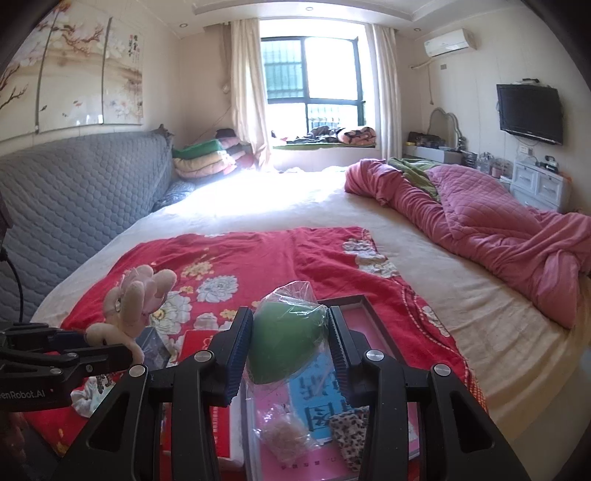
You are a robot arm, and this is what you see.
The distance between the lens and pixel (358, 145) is 2.76 metres.
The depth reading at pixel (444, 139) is 2.55 metres.
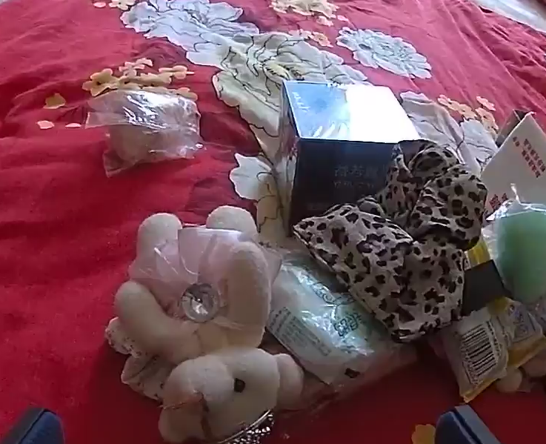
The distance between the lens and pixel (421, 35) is 0.53 metres.
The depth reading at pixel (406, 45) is 0.50 metres.
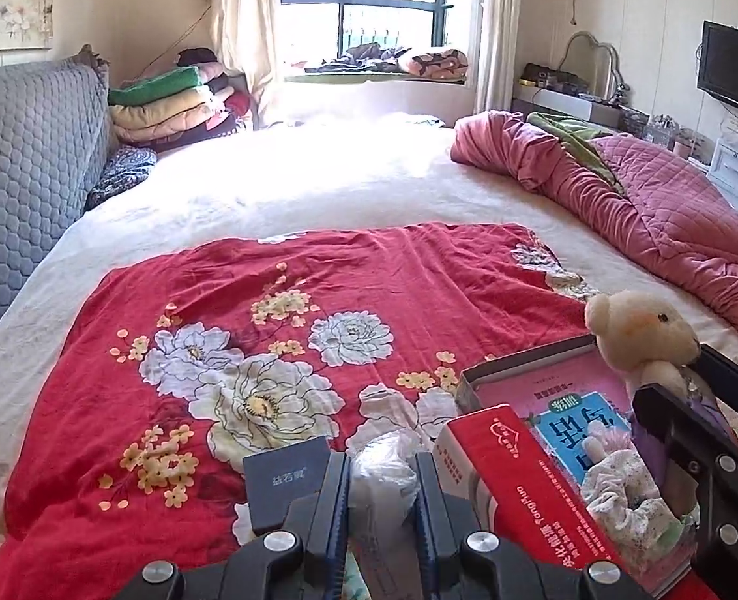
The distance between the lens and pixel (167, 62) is 2.01 metres.
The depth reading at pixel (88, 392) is 0.40 metres.
